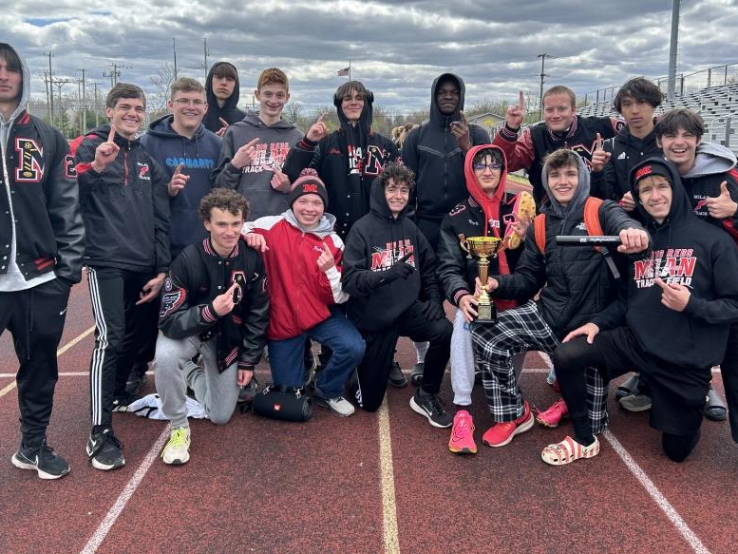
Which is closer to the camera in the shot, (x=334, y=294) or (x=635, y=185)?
(x=635, y=185)

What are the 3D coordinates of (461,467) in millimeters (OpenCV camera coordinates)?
(561, 1157, 3614)

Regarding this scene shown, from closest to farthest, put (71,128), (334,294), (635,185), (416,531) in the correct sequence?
(416,531) → (635,185) → (334,294) → (71,128)

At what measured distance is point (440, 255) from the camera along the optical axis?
14.6 feet

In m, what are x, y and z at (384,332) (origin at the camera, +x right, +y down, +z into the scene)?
(0.11, 0.40, 4.34)

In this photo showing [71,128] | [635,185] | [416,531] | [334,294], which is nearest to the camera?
[416,531]

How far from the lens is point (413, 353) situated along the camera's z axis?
19.4ft

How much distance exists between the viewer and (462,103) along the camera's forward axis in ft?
16.0

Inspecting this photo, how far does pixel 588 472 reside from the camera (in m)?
3.55

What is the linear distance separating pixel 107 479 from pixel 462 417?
7.19 feet

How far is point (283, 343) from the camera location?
4.32m

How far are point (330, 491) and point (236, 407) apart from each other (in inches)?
54.6

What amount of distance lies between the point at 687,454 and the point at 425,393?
171cm

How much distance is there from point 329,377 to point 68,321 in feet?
14.5

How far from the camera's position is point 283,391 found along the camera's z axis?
4345 millimetres

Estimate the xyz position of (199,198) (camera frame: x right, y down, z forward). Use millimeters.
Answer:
(-1272, -593, 4468)

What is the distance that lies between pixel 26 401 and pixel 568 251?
3.39 metres

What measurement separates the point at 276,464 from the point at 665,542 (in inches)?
85.0

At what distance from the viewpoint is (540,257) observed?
4.01 meters

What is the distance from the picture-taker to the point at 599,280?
12.3ft

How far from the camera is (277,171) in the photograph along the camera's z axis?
4.58 metres

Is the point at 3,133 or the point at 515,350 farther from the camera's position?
the point at 515,350
